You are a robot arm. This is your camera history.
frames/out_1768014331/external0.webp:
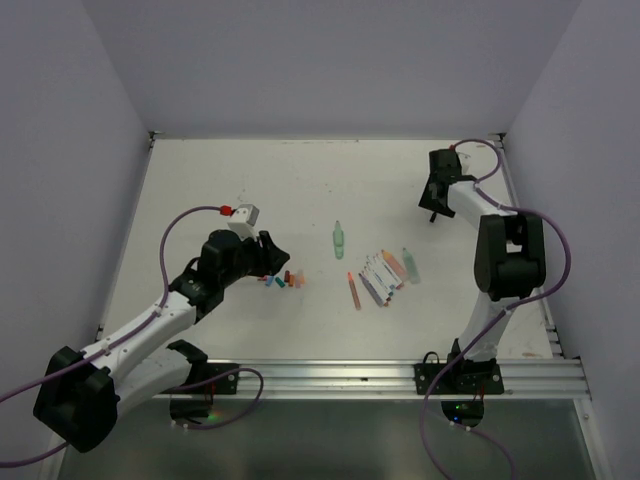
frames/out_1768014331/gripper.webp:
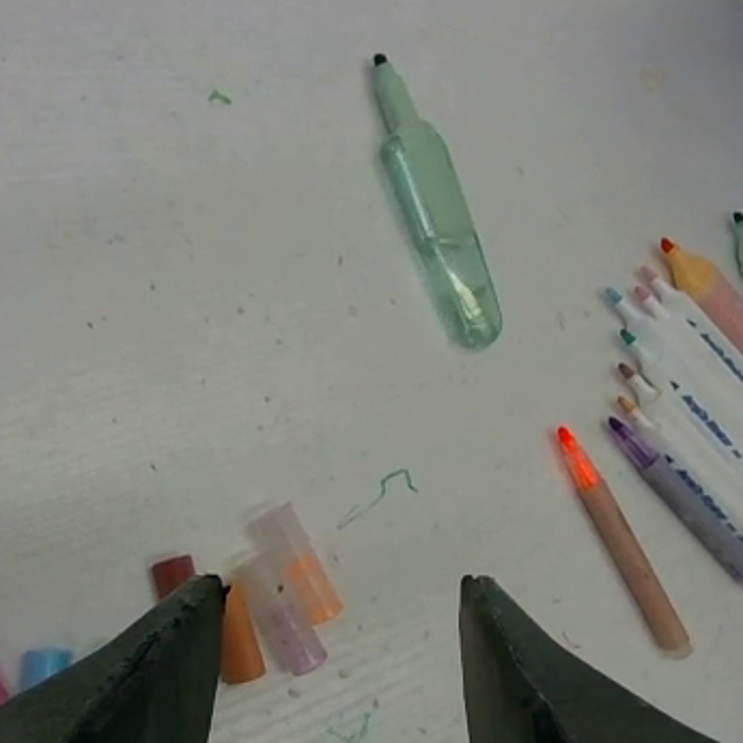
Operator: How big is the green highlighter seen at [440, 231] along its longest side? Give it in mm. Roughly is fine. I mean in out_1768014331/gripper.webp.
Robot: 119
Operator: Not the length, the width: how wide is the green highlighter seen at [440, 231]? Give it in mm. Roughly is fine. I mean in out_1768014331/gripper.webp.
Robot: 26
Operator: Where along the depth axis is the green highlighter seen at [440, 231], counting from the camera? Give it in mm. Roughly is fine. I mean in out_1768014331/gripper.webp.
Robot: 310
